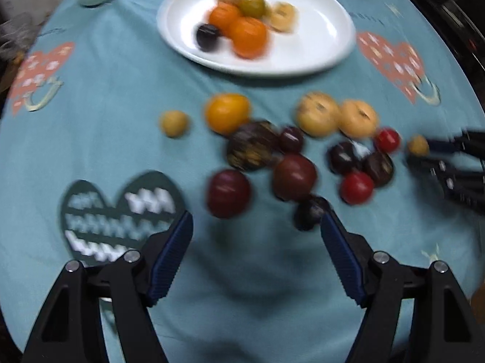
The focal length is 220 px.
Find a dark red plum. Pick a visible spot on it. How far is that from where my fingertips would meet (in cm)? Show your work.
Where the fingertips would meet: pixel (255, 212), depth ≈ 13.1 cm
Dark red plum: pixel (228, 192), depth ≈ 16.1 cm
Ahead = object depth - fingertip depth = 16.1 - 13.1 = 3.0 cm
Right of the fingertips ≈ -2.0 cm
Down from the fingertips ≈ -0.7 cm
Straight-line distance = √(ahead² + right² + down²) = √(3.0² + (-2.0)² + (-0.7)²) = 3.7 cm
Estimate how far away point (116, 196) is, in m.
0.174
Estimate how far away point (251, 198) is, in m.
0.172
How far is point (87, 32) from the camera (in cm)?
24.3
